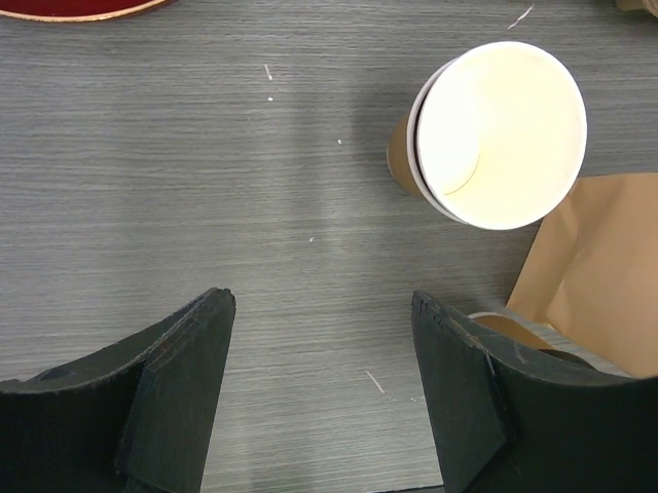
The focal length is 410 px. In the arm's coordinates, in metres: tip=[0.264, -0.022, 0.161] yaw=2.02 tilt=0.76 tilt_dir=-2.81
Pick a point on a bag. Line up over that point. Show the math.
Bag: pixel (606, 267)
Spot straight below the gripper: (300, 249)
Gap right in the picture: about 0.184 m
Gap up in the picture: about -0.004 m
Picture right, in the arm's axes = (cos(yaw), sin(yaw)) = (cos(2.02), sin(2.02)) = (-0.434, 0.901)
Picture up, in the arm's axes = (-sin(yaw), cos(yaw)) = (-0.901, -0.434)
Move = gap right * picture right + gap up * picture up = 0.184 * (-0.434, 0.901) + (-0.004) * (-0.901, -0.434) = (-0.076, 0.168) m
Goal = tip + move = (0.264, -0.022) + (-0.076, 0.168) = (0.188, 0.146) m
Length of the move = sqrt((-0.076)^2 + 0.168^2) = 0.184 m
Lined up to begin with (within 0.02 m)? 0.184 >= 0.02, so no
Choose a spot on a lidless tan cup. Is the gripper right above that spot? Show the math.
Lidless tan cup: pixel (498, 135)
Spot straight below the gripper: (300, 249)
Gap right in the picture: about 0.120 m
Gap up in the picture: about 0.076 m
Picture right, in the arm's axes = (cos(yaw), sin(yaw)) = (cos(2.02), sin(2.02)) = (-0.434, 0.901)
Picture up, in the arm's axes = (-sin(yaw), cos(yaw)) = (-0.901, -0.434)
Move = gap right * picture right + gap up * picture up = 0.120 * (-0.434, 0.901) + 0.076 * (-0.901, -0.434) = (-0.121, 0.075) m
Goal = tip + move = (0.264, -0.022) + (-0.121, 0.075) = (0.143, 0.053) m
Length of the move = sqrt((-0.121)^2 + 0.075^2) = 0.142 m
Lined up (within 0.02 m)? 0.142 >= 0.02, so no
